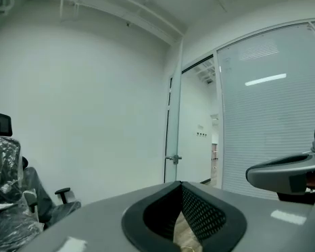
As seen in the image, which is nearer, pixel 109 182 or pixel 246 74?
pixel 246 74

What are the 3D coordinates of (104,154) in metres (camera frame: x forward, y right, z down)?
(1.196, -0.658, 0.332)

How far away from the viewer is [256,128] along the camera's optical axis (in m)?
0.557

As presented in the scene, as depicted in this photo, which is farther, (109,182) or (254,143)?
(109,182)

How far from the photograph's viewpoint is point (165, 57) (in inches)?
72.82

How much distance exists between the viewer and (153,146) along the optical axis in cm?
151.0

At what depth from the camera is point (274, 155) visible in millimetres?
411

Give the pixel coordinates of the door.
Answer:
[173,119]

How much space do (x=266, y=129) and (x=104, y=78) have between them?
6.066 ft

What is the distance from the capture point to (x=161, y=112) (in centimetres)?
165.9

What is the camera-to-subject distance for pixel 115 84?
137.8 cm

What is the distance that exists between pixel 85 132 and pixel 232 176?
5.221 ft

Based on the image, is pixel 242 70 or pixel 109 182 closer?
pixel 242 70

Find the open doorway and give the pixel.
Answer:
(200,133)

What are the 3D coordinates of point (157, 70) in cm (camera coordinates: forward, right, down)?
(173.4, -2.2, -98.6)

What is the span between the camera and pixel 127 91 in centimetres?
144.1

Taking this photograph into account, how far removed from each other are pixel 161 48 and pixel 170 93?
1104 mm

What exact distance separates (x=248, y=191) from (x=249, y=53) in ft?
4.213

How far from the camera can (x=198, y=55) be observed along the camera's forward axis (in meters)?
1.199
